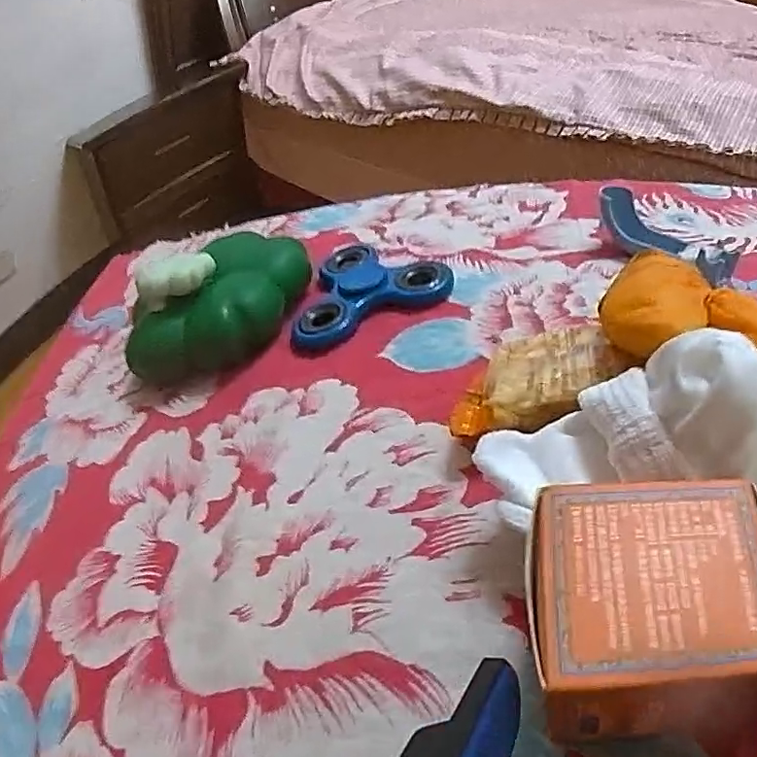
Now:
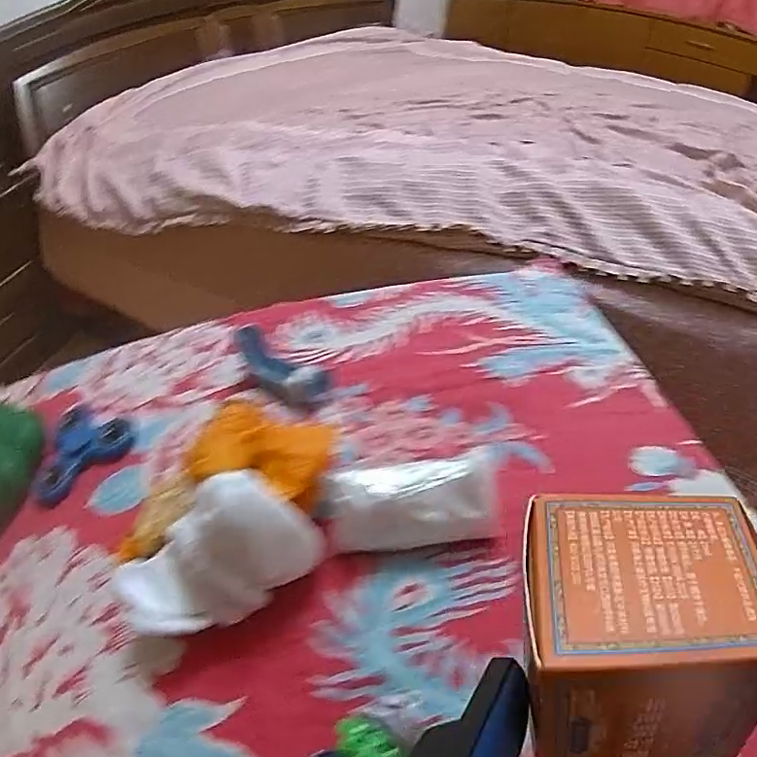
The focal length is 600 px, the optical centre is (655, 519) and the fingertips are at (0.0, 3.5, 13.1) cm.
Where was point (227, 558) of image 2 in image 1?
[696, 444]
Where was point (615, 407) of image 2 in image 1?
out of view
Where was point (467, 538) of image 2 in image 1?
out of view
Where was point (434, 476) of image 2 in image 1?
out of view
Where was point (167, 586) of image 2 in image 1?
[564, 471]
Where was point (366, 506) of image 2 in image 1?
out of view
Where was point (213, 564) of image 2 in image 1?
[677, 449]
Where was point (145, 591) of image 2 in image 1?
[528, 473]
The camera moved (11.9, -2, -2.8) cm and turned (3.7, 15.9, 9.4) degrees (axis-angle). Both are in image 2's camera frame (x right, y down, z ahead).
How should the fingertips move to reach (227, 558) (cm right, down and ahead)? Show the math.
Same point in image 1: (696, 444)
Lens distortion: too large to triangulate
Depth by eye ≈ 16.8 cm
Right of the camera ≈ -14.8 cm
Down from the camera ≈ 1.3 cm
From the fingertips = (right, down, depth) - fingertips = (-14.8, 1.3, 16.8) - (0.0, 3.5, 13.1) = (-14.8, -2.2, 3.7) cm
Between the fingers? no
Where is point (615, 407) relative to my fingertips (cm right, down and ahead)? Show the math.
Same point in image 1: out of view, so can't triangulate
Depth by eye ≈ 32.7 cm
Right of the camera = (x - centre x) * depth / focal length = (615 - 655) * 32.7 / 600 = -2.2 cm
Down from the camera = (y - centre y) * depth / focal length = (407 - 519) * 32.7 / 600 = -6.1 cm
From the fingertips = (right, down, depth) - fingertips = (-2.2, -6.1, 32.7) - (0.0, 3.5, 13.1) = (-2.2, -9.6, 19.6) cm
Between the fingers? no
